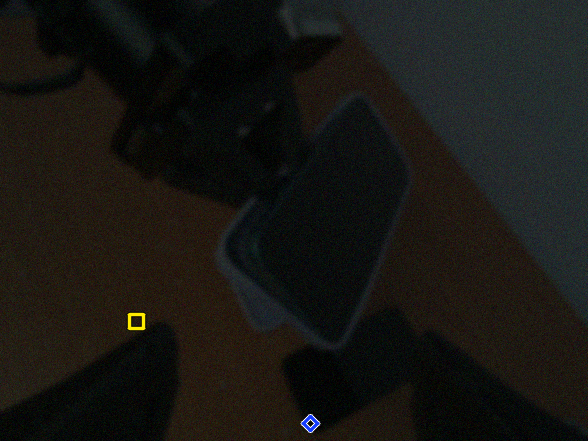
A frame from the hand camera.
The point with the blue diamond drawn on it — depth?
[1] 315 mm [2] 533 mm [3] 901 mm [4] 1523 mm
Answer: [1]
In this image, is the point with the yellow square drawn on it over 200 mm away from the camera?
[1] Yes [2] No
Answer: [1]
